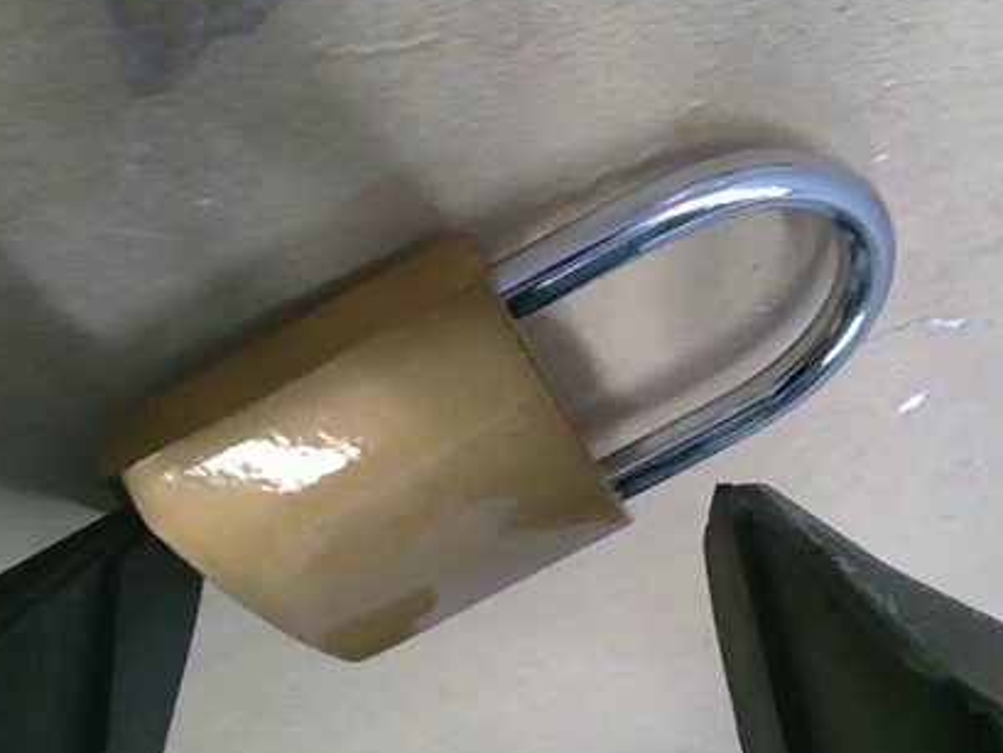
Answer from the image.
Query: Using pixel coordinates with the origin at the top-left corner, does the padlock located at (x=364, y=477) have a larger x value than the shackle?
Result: no
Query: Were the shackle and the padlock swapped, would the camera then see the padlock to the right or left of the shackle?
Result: right
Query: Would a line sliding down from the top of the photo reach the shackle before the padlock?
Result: yes
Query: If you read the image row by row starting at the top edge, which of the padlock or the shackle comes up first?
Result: the shackle
